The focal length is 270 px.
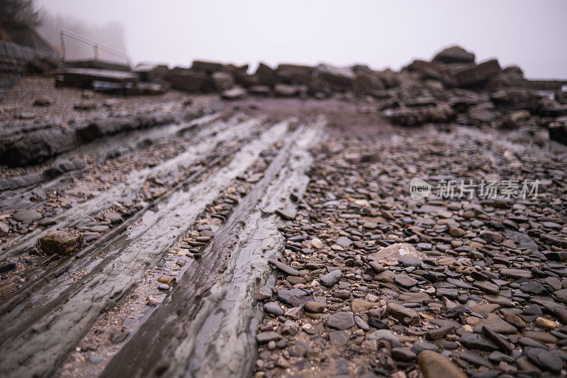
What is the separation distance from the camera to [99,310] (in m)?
1.87

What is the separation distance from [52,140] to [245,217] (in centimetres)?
350

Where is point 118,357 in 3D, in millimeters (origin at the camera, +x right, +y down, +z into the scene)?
(-945, 964, 1549)

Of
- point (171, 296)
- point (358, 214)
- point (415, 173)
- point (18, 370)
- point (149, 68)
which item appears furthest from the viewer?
point (149, 68)

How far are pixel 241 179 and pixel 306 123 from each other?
189 inches

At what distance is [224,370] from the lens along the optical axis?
1.47 m

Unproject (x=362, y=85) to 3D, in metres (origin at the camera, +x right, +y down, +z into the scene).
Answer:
(4.12, -5.40, 14.14)

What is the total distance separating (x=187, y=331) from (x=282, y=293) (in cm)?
73

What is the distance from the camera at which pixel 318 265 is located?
97.0 inches

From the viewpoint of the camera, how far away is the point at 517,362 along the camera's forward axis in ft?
4.96

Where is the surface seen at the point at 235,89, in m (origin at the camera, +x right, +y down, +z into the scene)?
(-2.24, -4.68, 12.70)

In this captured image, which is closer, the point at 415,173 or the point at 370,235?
the point at 370,235

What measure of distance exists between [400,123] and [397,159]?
11.9 ft

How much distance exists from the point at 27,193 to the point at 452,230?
4.94 metres

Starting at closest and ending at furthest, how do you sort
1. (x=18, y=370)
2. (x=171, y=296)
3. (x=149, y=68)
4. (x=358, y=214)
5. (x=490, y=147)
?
(x=18, y=370), (x=171, y=296), (x=358, y=214), (x=490, y=147), (x=149, y=68)

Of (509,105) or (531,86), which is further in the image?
(531,86)

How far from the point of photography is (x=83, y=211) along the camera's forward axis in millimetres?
3041

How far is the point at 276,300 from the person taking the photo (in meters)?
2.06

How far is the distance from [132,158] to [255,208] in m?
2.68

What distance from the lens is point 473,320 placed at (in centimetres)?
183

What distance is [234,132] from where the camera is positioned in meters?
6.78

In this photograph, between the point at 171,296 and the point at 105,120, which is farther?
the point at 105,120

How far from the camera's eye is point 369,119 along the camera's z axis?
9336 mm
